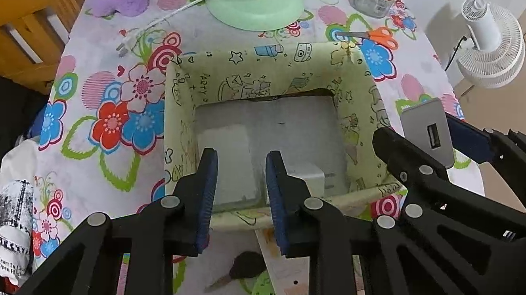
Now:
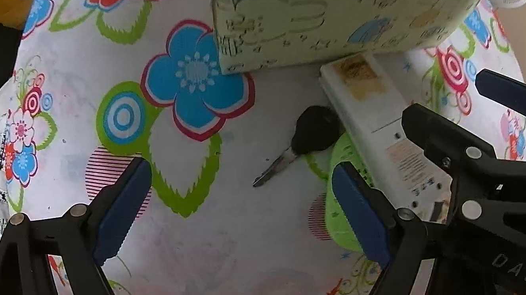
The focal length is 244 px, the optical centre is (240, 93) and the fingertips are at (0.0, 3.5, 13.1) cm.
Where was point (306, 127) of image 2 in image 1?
[240, 264]
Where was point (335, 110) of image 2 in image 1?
[262, 255]
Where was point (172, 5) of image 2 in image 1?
[155, 163]
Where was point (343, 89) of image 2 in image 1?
[265, 247]
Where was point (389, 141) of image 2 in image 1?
[288, 285]
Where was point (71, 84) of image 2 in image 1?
[84, 206]
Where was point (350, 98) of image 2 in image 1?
[268, 254]
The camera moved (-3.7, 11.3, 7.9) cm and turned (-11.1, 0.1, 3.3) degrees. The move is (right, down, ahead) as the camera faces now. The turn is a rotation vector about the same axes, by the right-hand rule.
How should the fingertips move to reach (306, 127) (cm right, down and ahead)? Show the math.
In image 1: (240, 264)
Lens distortion: too large to triangulate
Depth ~ 16.5 cm
Right of the camera ~ 4.6 cm
Down from the camera ~ 2.4 cm
Offset = (right, down, depth) - fingertips = (4.6, 2.4, 16.5) - (0.0, 3.5, 13.1) = (4.6, -1.1, 3.4) cm
Between the fingers? no
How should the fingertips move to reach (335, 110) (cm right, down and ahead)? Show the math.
In image 1: (262, 255)
Lens distortion: too large to triangulate
Depth ~ 16.4 cm
Right of the camera ~ 6.8 cm
Down from the camera ~ 1.2 cm
Offset = (right, down, depth) - fingertips = (6.8, 1.2, 16.4) - (0.0, 3.5, 13.1) = (6.8, -2.3, 3.3) cm
Between the fingers? no
